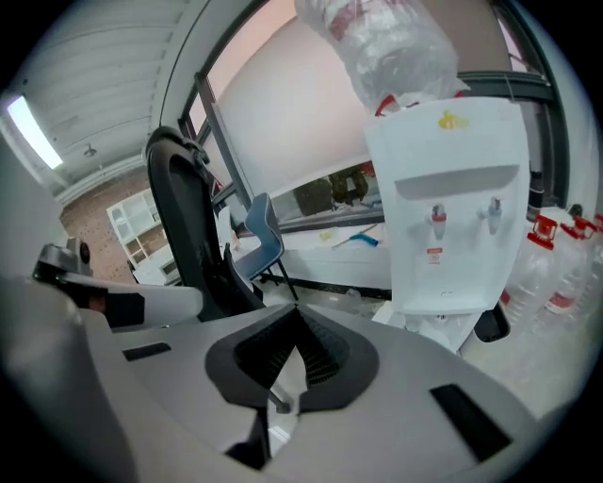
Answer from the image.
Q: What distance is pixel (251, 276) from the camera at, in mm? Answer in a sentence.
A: In this image, the depth of pixel (251, 276) is roughly 815 millimeters.
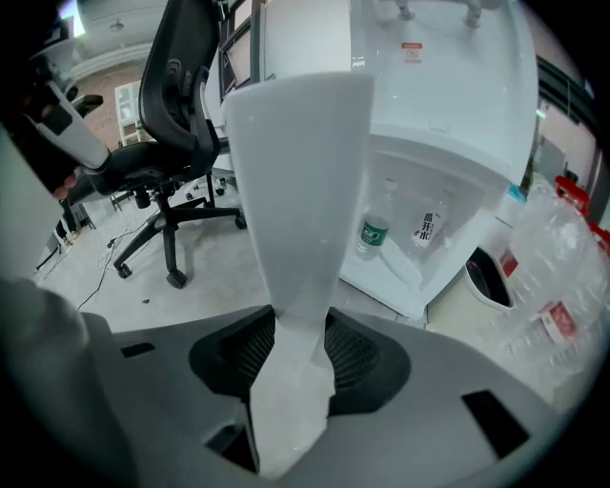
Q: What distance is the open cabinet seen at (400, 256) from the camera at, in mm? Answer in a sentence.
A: In this image, the depth of the open cabinet seen at (400, 256) is roughly 361 millimeters.
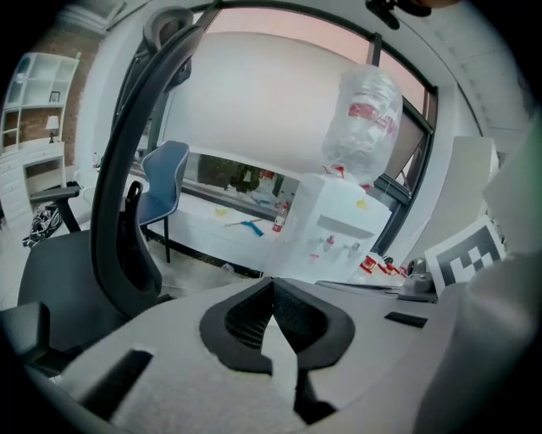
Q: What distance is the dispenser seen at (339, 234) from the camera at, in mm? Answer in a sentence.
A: In this image, the depth of the dispenser seen at (339, 234) is roughly 398 millimeters.
